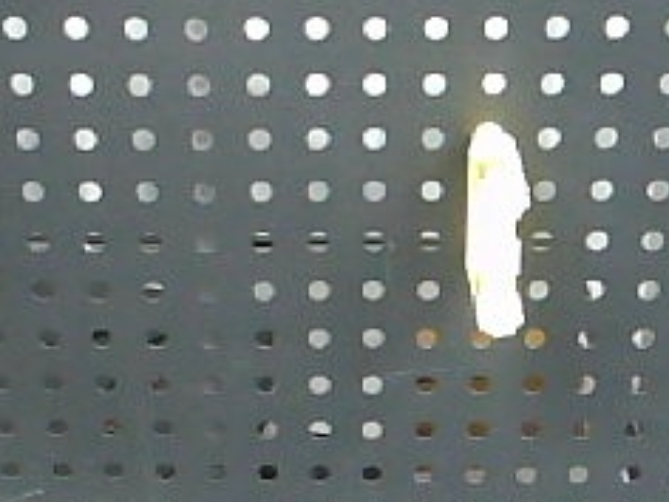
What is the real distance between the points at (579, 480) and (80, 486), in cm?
15.4
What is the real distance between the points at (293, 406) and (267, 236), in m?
0.056
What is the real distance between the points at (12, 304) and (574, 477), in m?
0.176
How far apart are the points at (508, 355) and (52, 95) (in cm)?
15.1
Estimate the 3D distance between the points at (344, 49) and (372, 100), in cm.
1.7
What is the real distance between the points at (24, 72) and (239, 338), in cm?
9.9
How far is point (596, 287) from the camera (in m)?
0.399
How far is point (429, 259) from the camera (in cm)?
39.7
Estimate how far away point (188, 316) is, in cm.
40.5
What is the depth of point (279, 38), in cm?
36.9
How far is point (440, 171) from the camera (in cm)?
38.6
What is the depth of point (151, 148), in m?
0.383
